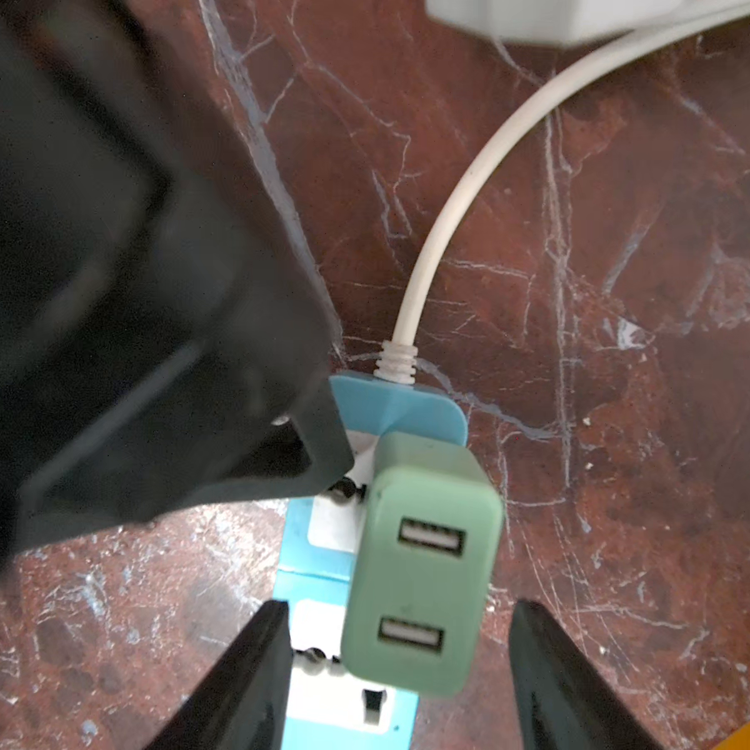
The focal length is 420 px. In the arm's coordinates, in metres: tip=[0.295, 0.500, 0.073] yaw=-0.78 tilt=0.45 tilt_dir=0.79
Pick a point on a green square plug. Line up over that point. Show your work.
Green square plug: at (423, 565)
Where the gripper would land: (402, 618)
Gap right in the image ≈ 0.004 m
Gap up in the image ≈ 0.018 m
Image right, in the arm's axes = (cos(yaw), sin(yaw)) = (cos(-0.78), sin(-0.78)) = (0.711, -0.703)
Image up, in the arm's axes = (-sin(yaw), cos(yaw)) = (0.703, 0.711)
Move = gap right * image right + gap up * image up = 0.004 * (0.711, -0.703) + 0.018 * (0.703, 0.711) = (0.015, 0.010) m
Target = tip + move = (0.295, 0.500) + (0.015, 0.010) = (0.310, 0.510) m
Length of the move = sqrt(0.015^2 + 0.010^2) = 0.018 m
Already lined up (within 0.02 m)? 0.018 < 0.02, so yes
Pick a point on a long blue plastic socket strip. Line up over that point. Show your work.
Long blue plastic socket strip: at (397, 409)
Where the gripper would land: (402, 618)
Gap right in the image ≈ -0.002 m
Gap up in the image ≈ 0.042 m
Image right, in the arm's axes = (cos(yaw), sin(yaw)) = (cos(-0.78), sin(-0.78)) = (0.711, -0.703)
Image up, in the arm's axes = (-sin(yaw), cos(yaw)) = (0.703, 0.711)
Move = gap right * image right + gap up * image up = -0.002 * (0.711, -0.703) + 0.042 * (0.703, 0.711) = (0.028, 0.031) m
Target = tip + move = (0.295, 0.500) + (0.028, 0.031) = (0.323, 0.531) m
Length of the move = sqrt(0.028^2 + 0.031^2) = 0.042 m
Already lined up (within 0.02 m)? 0.042 >= 0.02, so no
